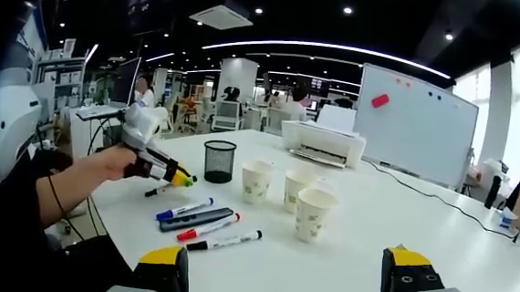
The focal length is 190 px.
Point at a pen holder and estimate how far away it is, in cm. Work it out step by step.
Position in the image: (220, 152)
Endpoints: (205, 161), (233, 161)
Size in the image = 233 - 205 = 28 px
Physical size ≈ 7.5 cm
Depth = focal length * physical size / size in the image = 190 * 7.5 / 28 = 50.9 cm
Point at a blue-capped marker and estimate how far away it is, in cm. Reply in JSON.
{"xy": [172, 213], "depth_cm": 31.2}
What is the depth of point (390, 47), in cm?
301.6
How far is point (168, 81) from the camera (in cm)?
456.2
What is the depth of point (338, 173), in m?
0.788
